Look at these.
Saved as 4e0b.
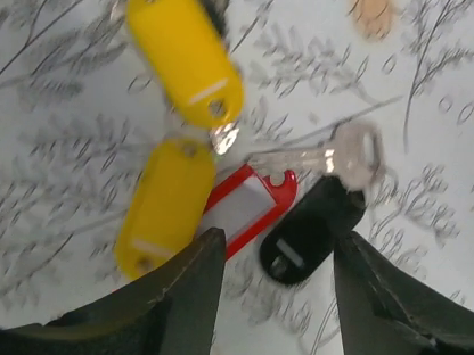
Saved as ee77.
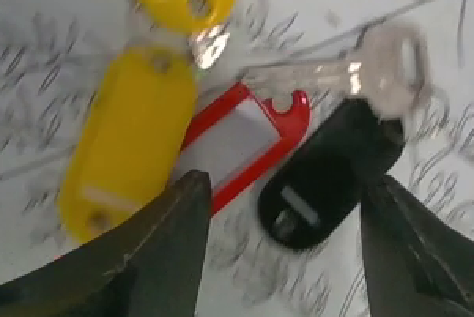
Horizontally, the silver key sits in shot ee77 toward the right.
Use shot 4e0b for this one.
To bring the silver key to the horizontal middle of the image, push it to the left.
